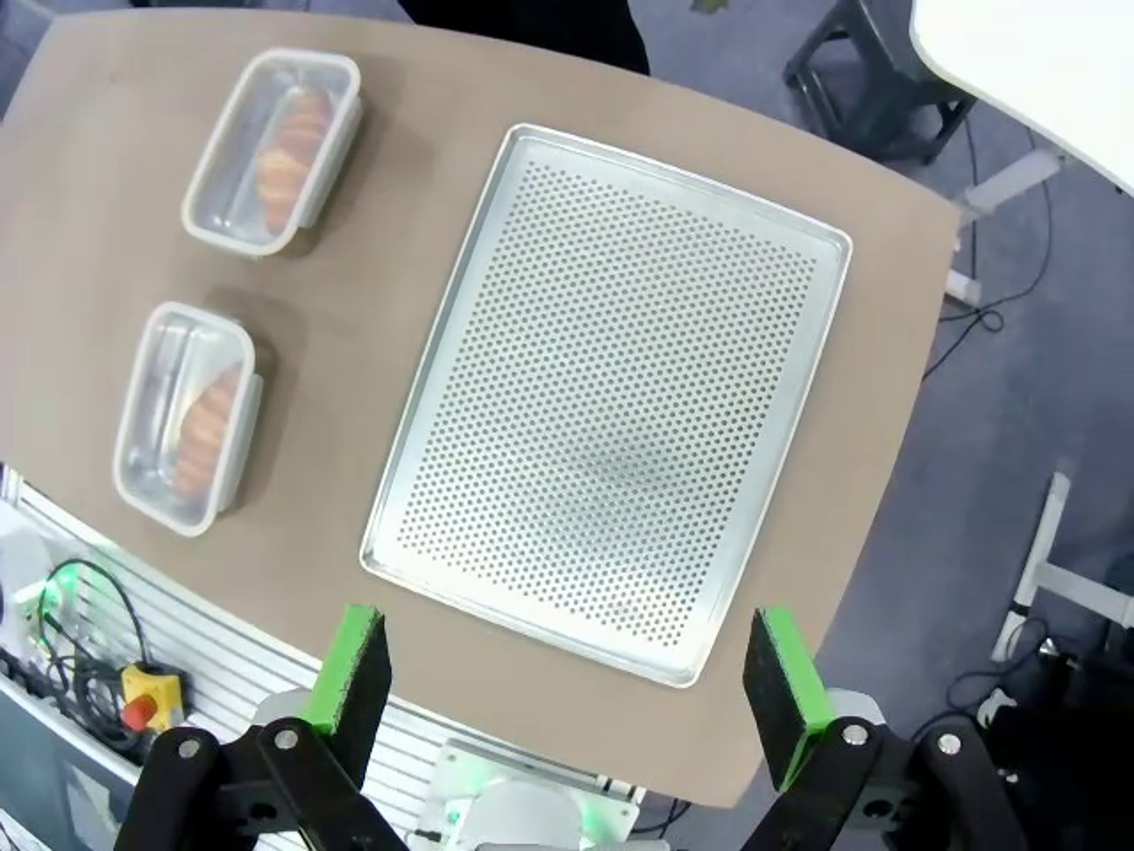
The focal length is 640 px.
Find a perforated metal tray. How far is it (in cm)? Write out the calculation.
Position in the image: (621, 390)
Endpoints: (523, 633), (688, 172)
Size in the image = sqrt((688 - 523)^2 + (633 - 172)^2) = 490 px
Physical size: about 41.3 cm
Depth = focal length * physical size / size in the image = 640 * 41.3 / 490 = 53.9 cm
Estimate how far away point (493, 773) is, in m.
0.67
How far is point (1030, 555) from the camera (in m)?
1.31
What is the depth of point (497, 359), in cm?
52.5
